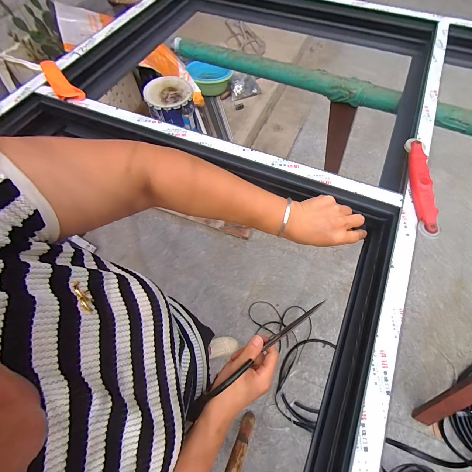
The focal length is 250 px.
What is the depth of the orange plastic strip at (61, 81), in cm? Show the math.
Edge pixels: (41, 61), (80, 101)
True size across the line of sight ~ 11.4 cm
Size in pixels = sqrt((80 - 41)**2 + (101 - 61)**2) = 56 px
Distance = focal length * true size / size in pixels = 250 * 11.4 / 56 = 50.9 cm
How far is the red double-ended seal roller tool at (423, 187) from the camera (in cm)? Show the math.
Edge pixels: (412, 139), (430, 236)
True size across the line of sight ~ 15.5 cm
Size in pixels = sqrt((430 - 412)**2 + (236 - 139)**2) = 99 px
Distance = focal length * true size / size in pixels = 250 * 15.5 / 99 = 39.1 cm
